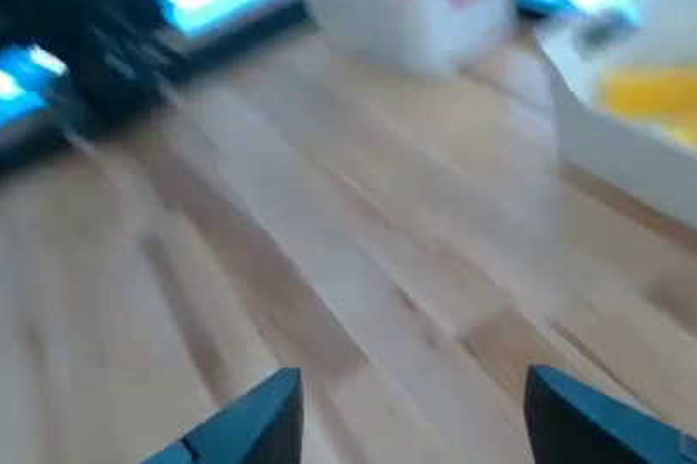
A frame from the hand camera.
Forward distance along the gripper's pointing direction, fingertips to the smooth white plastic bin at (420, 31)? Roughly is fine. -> Approx. 43 centimeters
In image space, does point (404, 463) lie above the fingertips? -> No
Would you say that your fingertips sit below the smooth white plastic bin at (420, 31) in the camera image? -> Yes
